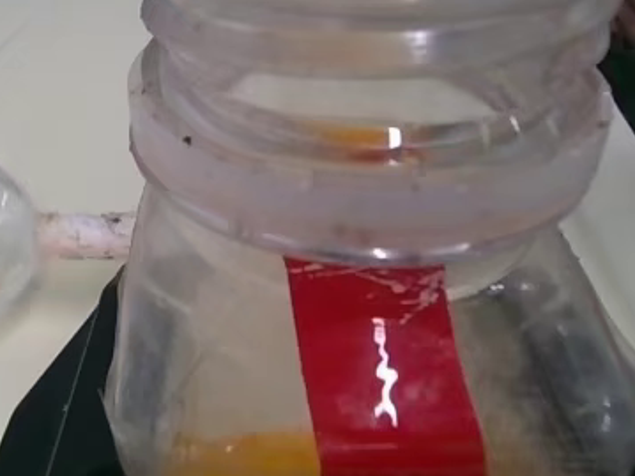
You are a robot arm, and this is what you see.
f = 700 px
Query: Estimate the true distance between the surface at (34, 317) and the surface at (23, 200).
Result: Roughly 1.8 in
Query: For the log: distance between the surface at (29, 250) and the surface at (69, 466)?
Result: Roughly 8.4 in
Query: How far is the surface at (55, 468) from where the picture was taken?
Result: Roughly 2.4 in
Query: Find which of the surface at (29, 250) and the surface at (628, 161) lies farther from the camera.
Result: The surface at (628, 161)
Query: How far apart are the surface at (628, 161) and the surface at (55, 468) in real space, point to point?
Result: Roughly 13.8 in
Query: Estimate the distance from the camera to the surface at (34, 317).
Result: Roughly 10.5 in
